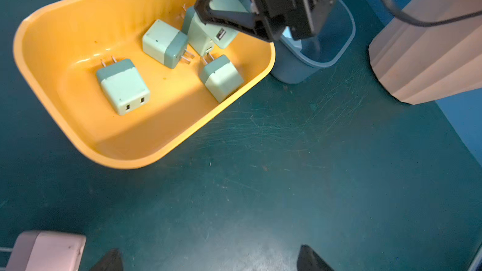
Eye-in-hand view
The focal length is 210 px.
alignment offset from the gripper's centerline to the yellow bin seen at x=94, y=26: 118 millimeters left, 80 millimeters up.
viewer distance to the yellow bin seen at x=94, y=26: 209 millimeters.
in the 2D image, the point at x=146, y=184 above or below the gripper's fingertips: Above.
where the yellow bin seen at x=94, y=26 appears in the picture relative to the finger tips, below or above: Above.
